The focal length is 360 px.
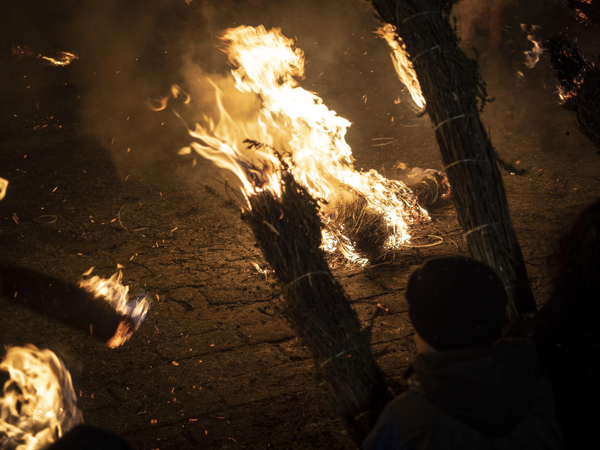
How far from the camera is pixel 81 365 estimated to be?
4.05 metres

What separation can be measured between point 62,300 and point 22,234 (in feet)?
7.99

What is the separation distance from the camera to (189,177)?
5262 mm

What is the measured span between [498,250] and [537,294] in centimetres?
233

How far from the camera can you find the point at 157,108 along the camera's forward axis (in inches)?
245

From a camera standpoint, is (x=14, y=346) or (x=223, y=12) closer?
(x=14, y=346)

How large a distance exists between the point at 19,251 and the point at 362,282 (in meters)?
4.34

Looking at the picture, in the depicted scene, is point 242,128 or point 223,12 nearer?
point 242,128

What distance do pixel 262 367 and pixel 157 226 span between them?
2296 millimetres

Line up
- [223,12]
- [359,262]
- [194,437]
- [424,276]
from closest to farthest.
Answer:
[424,276]
[194,437]
[359,262]
[223,12]

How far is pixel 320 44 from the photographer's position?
7375mm

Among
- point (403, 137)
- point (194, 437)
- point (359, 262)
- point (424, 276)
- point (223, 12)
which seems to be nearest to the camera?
point (424, 276)

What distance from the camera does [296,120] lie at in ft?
16.0

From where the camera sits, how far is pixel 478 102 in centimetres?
232

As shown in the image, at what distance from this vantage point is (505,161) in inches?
206

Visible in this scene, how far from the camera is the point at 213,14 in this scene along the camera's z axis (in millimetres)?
7668

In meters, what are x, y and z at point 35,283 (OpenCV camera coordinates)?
(-2.19, 0.49, 2.96)

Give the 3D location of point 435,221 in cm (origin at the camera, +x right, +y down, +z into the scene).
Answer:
(177, -5, 465)

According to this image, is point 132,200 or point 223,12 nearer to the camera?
point 132,200

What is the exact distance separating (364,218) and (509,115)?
338cm

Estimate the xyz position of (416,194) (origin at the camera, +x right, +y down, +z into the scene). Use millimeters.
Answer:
(1563, -413, 4766)

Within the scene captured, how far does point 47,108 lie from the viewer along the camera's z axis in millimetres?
6090

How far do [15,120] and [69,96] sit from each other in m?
0.92
